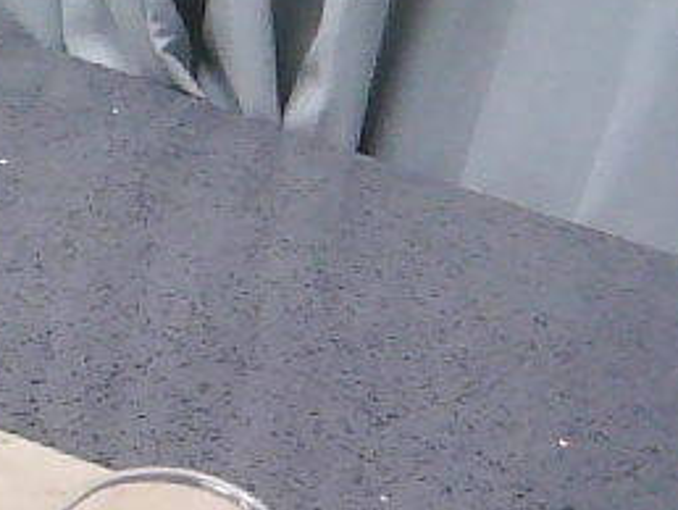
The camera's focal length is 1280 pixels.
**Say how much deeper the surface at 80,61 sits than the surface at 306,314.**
Around 0.174m

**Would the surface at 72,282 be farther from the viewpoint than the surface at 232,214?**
No

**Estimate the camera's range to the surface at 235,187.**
Around 0.573m

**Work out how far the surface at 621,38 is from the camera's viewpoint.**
Around 0.599m

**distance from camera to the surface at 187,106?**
Around 0.643m

